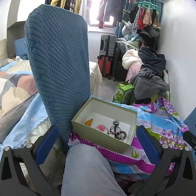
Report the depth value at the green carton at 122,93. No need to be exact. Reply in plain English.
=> The green carton at 122,93 appears at a camera distance of 89 centimetres.
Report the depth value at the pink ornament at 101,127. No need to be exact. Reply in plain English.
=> The pink ornament at 101,127 appears at a camera distance of 44 centimetres.
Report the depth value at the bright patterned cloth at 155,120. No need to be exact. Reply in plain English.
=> The bright patterned cloth at 155,120 appears at a camera distance of 49 centimetres.
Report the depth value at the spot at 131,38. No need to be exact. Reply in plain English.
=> The spot at 131,38 appears at a camera distance of 123 centimetres.
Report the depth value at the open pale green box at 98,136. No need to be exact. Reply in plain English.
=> The open pale green box at 98,136 appears at a camera distance of 33 centimetres.
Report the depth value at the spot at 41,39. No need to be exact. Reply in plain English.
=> The spot at 41,39 appears at a camera distance of 15 centimetres.
